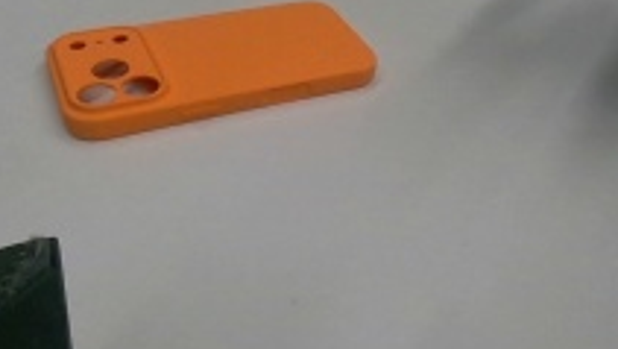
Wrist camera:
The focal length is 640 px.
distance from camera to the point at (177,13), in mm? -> Roughly 365 millimetres.
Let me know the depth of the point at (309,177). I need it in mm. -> Roughly 271 millimetres.
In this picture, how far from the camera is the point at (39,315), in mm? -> Roughly 78 millimetres.
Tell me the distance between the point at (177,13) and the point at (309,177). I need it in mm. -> Roughly 150 millimetres.
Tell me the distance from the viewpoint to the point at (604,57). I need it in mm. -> Roughly 365 millimetres.
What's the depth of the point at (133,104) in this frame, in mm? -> Roughly 279 millimetres.
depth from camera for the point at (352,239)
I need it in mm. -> Roughly 246 millimetres.
